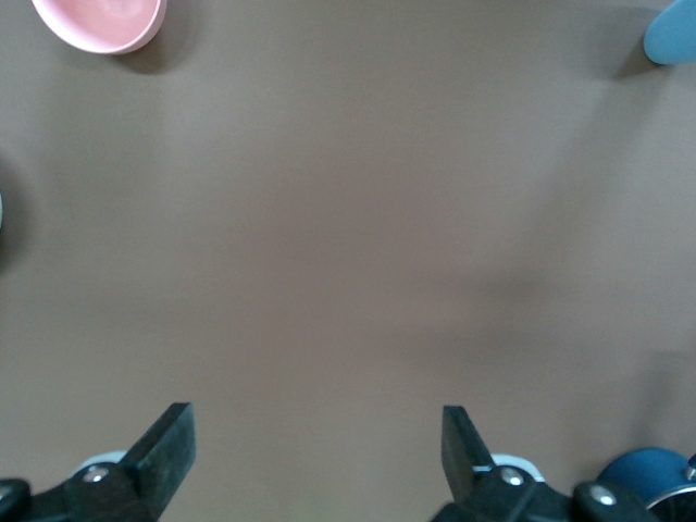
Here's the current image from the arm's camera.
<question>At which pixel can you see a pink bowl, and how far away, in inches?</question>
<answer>(101, 22), 18 inches</answer>
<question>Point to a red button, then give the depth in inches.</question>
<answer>red button not found</answer>
